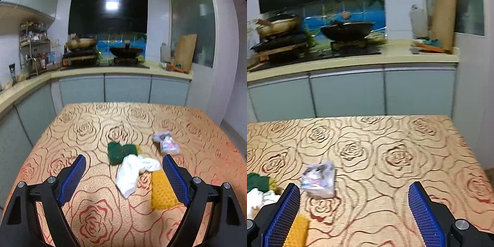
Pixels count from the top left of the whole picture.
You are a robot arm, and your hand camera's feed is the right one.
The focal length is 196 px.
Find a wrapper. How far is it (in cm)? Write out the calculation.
Position in the image: (319, 178)
Edge pixels: (300, 179), (335, 179)
Span in pixels = 335 - 300 = 35 px
Real span ≈ 5.8 cm
Distance = focal length × real span / span in pixels = 196 × 5.8 / 35 = 32.5 cm
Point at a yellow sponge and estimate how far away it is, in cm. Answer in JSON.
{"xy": [294, 239], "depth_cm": 22.1}
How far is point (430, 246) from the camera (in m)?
0.08
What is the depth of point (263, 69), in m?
0.95
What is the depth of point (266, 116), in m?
1.02
